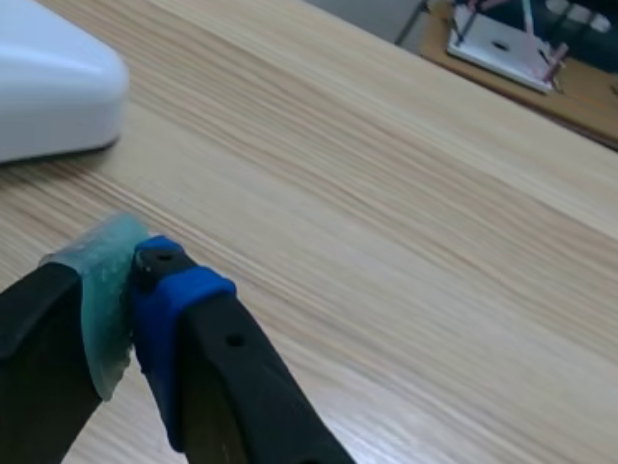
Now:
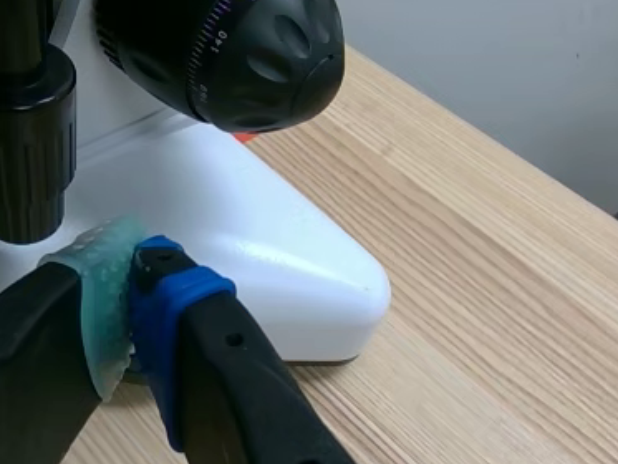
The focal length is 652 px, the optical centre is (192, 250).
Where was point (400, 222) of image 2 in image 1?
[145, 39]
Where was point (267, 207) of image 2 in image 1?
out of view
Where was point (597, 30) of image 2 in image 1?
out of view
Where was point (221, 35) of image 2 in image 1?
out of view
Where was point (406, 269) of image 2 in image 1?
[156, 75]
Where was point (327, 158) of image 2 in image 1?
out of view
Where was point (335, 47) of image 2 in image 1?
out of view
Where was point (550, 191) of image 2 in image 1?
out of view
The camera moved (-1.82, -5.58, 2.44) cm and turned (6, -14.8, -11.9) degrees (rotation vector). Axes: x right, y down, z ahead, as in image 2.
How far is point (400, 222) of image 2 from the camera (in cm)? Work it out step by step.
Match in image 1: (145, 39)
Lens distortion: small
Without the rotation = (145, 39) rotated by (-6, 14.8, 11.9) degrees = (351, 121)
Disparity in y = 121 - 222 = -101 px
Pixels from centre = 121 - 250 = -129 px
Depth = (focal length · move down - pixels from centre · move ahead) / disparity = (652 · (-5.58) - (-129) · 2.44) / (-101) = (-3638.16 - (-314.76)) / (-101) = -3323.4 / (-101) = 32.9 cm
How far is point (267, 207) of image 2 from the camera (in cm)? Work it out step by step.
Match in image 1: out of view, so can't triangulate
Depth ≈ 23.8 cm
